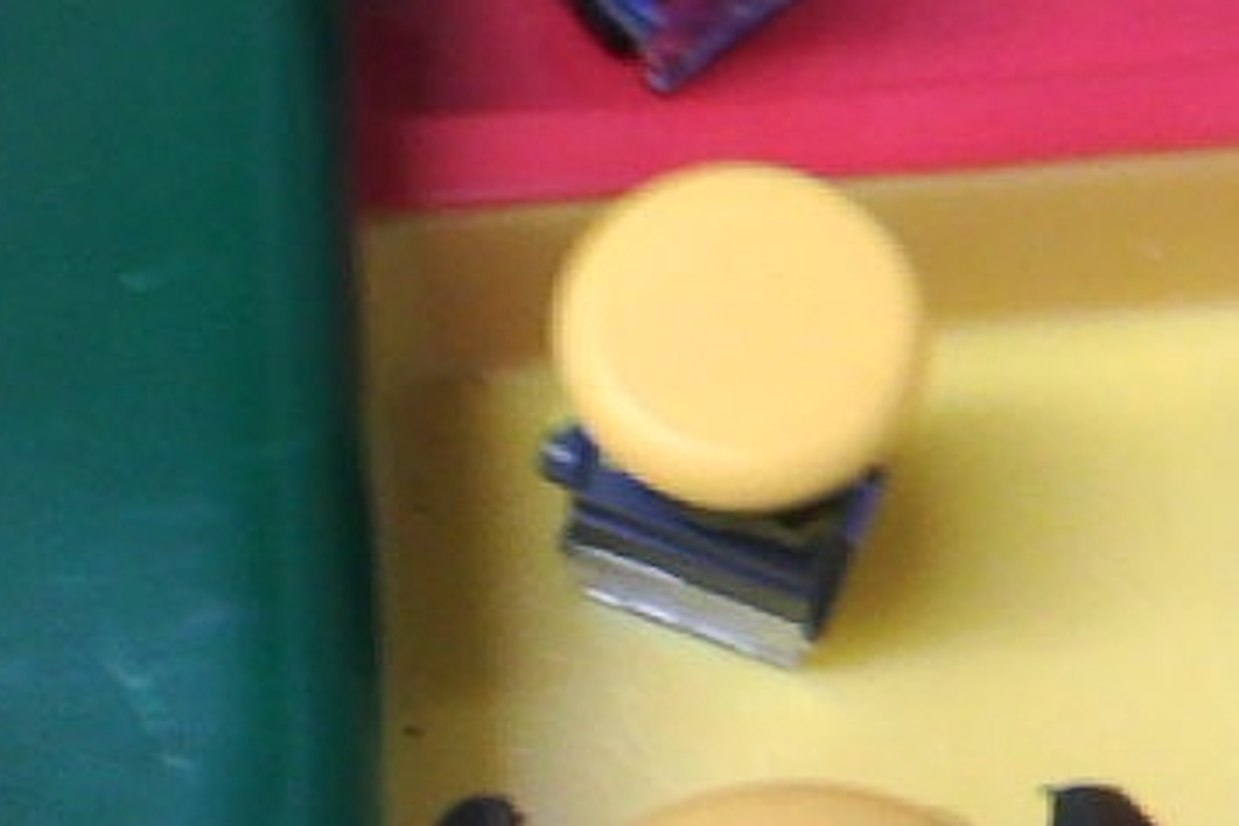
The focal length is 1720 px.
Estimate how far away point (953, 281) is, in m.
0.255
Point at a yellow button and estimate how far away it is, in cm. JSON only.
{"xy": [740, 313], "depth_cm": 17.6}
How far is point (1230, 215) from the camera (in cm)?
25.1
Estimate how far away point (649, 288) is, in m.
0.176
